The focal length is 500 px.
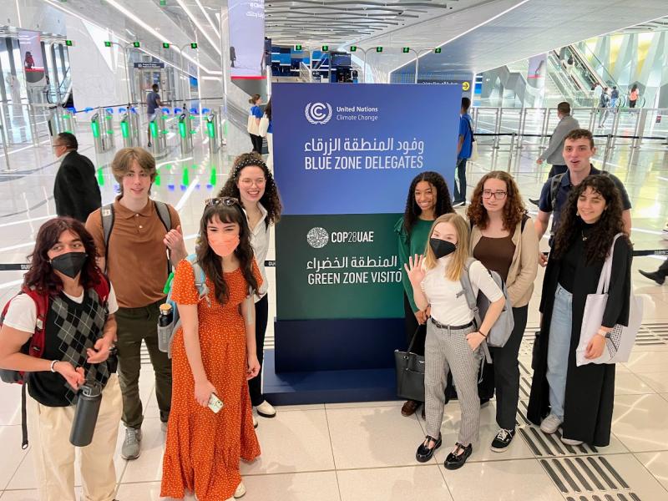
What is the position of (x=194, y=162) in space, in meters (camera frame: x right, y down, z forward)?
(-3.44, -2.17, 12.42)

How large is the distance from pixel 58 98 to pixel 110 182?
25.1 ft

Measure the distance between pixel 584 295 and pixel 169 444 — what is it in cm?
212

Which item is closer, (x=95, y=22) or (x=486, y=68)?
(x=95, y=22)

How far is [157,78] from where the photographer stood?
17.4 meters

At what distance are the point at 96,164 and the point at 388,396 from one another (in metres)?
10.4

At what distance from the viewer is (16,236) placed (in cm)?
623

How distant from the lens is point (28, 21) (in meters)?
11.1

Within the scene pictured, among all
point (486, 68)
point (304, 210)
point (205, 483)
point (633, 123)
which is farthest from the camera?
point (486, 68)

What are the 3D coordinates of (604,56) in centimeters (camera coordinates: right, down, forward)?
(1323, -951, 2470)

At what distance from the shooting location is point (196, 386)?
2127mm

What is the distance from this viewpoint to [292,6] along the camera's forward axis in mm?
13328

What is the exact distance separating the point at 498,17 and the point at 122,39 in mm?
11195

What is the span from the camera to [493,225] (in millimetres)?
2596

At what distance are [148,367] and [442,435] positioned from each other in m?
2.07

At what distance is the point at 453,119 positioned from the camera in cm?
301

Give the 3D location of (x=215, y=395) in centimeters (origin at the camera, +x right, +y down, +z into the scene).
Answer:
(-50, 61, 214)

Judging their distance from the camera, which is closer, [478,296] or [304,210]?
[478,296]

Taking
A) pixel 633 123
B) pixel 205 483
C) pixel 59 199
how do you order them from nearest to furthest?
pixel 205 483 < pixel 59 199 < pixel 633 123

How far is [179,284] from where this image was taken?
2041 mm

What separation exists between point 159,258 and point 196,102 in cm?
1847

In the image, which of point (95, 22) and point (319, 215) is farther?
point (95, 22)

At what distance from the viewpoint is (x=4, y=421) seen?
2930 millimetres
